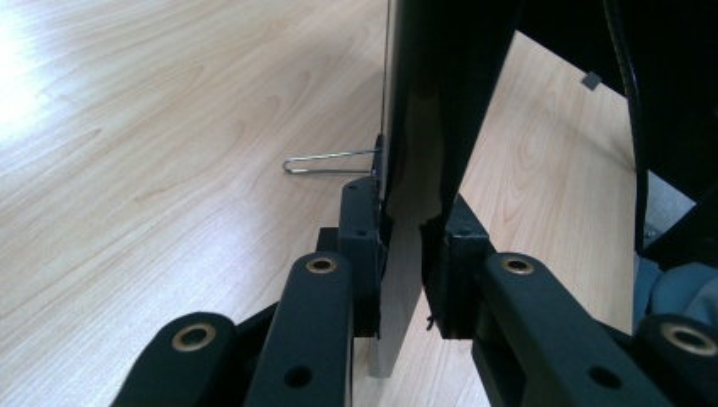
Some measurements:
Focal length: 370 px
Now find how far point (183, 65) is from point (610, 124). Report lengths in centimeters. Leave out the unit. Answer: 49.2
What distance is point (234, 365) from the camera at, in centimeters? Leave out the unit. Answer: 6.0
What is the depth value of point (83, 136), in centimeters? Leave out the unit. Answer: 24.1
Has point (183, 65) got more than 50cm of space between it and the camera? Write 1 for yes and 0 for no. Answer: 0
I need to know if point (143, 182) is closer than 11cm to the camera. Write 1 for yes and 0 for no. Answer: 0
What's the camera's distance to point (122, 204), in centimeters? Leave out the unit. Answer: 22.5
